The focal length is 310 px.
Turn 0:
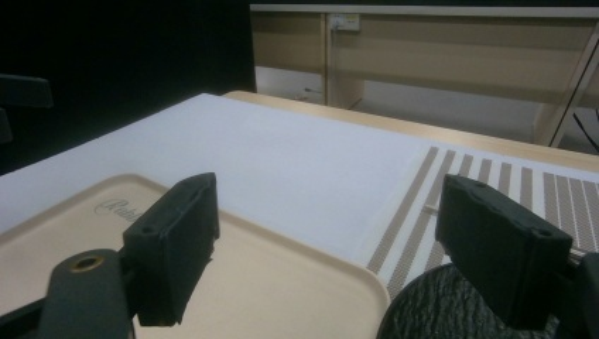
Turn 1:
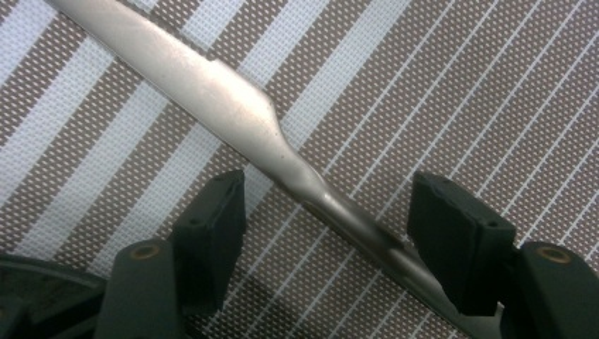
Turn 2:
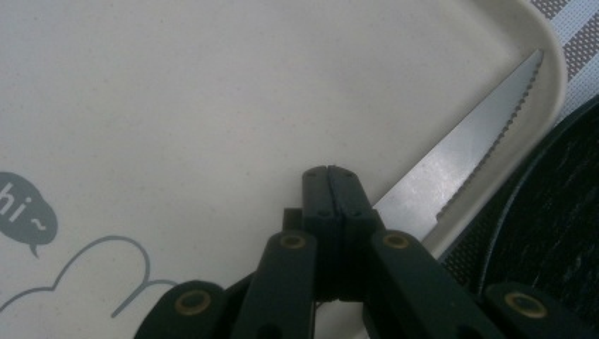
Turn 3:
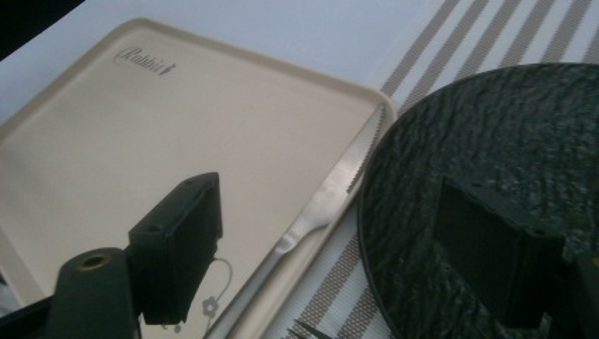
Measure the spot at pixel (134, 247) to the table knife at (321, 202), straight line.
14.5 cm
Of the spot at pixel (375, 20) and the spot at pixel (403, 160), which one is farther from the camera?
the spot at pixel (375, 20)
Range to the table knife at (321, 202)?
20.1 cm
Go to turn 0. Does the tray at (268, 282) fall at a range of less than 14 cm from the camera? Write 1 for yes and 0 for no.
0
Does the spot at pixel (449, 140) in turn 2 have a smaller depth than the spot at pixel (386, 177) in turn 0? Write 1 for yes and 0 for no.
1
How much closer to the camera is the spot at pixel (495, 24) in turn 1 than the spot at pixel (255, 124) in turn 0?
43.0 cm
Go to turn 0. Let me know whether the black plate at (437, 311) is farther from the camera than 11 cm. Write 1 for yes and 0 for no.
1
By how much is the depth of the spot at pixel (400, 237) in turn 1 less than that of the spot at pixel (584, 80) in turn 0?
119.6 cm
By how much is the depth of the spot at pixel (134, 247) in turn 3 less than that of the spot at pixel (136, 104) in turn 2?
5.0 cm
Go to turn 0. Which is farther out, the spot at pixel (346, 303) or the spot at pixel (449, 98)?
the spot at pixel (449, 98)
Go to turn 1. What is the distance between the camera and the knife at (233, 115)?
10.5 cm
